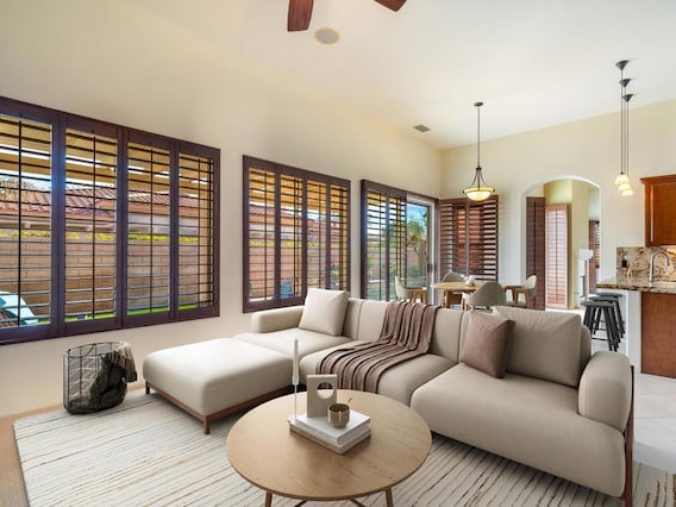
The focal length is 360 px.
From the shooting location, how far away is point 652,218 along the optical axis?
4643 mm

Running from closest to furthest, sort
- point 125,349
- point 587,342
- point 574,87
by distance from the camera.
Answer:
point 587,342 < point 125,349 < point 574,87

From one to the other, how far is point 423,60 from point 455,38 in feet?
1.50

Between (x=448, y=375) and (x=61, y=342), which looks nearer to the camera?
(x=448, y=375)

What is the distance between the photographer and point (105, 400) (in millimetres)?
2728

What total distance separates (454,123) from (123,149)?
4.55 m

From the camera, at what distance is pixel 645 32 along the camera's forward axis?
3182 millimetres

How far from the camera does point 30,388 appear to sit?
2759mm

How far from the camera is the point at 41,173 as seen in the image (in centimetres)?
275

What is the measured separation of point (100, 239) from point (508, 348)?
323cm

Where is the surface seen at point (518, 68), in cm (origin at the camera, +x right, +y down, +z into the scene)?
(199, -204, 385)

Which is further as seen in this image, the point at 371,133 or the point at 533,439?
the point at 371,133

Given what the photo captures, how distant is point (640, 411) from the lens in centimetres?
271

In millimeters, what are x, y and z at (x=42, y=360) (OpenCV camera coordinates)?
(-2215, 799, 2793)

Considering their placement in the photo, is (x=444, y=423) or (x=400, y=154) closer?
(x=444, y=423)

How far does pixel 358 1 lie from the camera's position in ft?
9.40

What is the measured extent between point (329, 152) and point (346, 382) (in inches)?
129

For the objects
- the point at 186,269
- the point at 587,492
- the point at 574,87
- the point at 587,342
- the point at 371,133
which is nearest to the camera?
the point at 587,492

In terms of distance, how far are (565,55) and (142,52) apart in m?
4.07

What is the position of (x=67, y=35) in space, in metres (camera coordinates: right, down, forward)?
(-2.08, -1.68, 2.86)

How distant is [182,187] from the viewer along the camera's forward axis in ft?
11.5

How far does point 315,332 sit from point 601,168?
4898 mm

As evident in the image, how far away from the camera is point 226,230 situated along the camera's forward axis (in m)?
3.81
